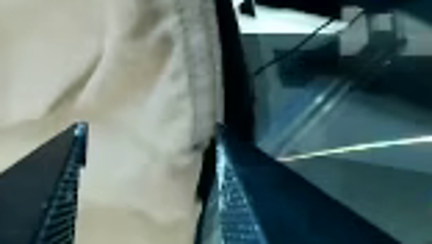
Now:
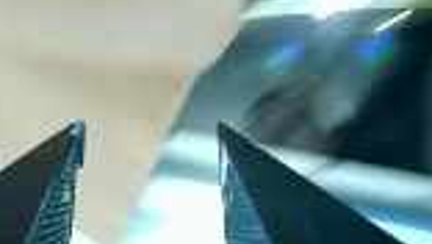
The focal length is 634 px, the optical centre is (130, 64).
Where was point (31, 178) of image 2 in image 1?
on the gripper
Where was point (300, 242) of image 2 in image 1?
on the gripper
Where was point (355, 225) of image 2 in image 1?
on the gripper
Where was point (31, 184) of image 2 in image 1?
on the gripper
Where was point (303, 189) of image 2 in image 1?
on the gripper
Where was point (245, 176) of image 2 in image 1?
on the gripper
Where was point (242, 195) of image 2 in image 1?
on the gripper
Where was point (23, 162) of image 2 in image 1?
on the gripper
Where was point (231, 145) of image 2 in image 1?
on the gripper
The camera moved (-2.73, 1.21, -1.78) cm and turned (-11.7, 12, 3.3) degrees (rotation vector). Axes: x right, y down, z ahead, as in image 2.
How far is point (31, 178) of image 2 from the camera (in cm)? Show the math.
Match in image 1: it moves with the camera, so can't triangulate
Estimated depth ≈ 12.9 cm
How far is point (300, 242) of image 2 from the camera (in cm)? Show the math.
Match in image 1: it moves with the camera, so can't triangulate
Estimated depth ≈ 10.5 cm
